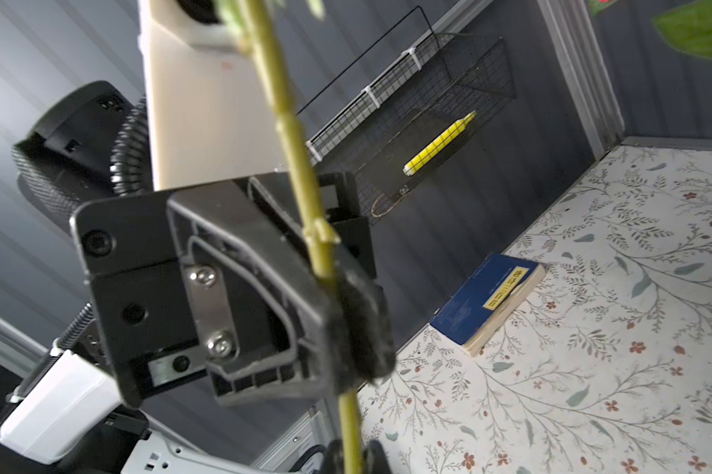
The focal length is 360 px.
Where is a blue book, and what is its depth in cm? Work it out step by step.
Position in the image: (485, 303)
Endpoints: (450, 339), (522, 259)
Size in the image = sqrt((522 - 450)^2 + (339 - 259)^2) = 108 px
Physical size: about 18.6 cm
Depth = focal length * physical size / size in the image = 360 * 18.6 / 108 = 62.0 cm
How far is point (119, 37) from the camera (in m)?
0.484
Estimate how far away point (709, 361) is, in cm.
39.0
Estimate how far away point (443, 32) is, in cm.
59.0
